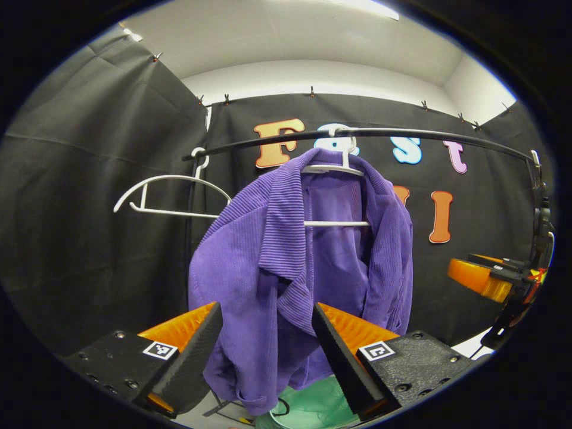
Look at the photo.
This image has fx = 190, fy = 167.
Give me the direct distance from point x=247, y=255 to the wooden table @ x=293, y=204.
I can't spot any wooden table.

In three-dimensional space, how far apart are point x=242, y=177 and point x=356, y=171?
Close to 793 mm.

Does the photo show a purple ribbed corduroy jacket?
yes

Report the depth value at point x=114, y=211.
I'd say 228 mm.

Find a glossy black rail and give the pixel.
x=366, y=133

